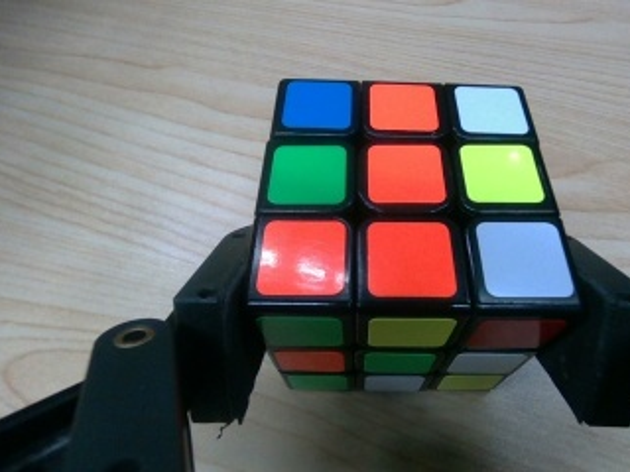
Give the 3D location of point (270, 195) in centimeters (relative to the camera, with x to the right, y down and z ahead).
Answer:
(-0.7, -0.7, 7.2)

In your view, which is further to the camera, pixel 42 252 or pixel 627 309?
pixel 42 252

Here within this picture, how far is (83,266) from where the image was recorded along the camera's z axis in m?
0.14

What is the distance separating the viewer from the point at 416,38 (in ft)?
0.65

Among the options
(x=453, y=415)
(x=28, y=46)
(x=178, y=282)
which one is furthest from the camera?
(x=28, y=46)

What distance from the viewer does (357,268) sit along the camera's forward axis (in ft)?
0.21

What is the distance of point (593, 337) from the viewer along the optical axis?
0.06 metres

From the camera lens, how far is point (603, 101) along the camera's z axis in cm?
16.7

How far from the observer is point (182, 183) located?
15.8cm

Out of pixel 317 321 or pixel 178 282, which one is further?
pixel 178 282

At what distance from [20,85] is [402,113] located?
7.45 inches

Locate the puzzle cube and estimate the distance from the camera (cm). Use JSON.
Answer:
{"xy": [408, 197], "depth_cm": 7.0}

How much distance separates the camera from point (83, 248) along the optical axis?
147mm

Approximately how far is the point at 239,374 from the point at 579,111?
6.66 inches

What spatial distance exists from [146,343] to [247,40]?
0.583ft

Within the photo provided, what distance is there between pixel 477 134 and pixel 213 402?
6.5 centimetres

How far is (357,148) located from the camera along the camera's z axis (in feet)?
0.25

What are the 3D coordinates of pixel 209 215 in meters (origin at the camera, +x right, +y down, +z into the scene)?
(-0.036, -0.007, 0.150)
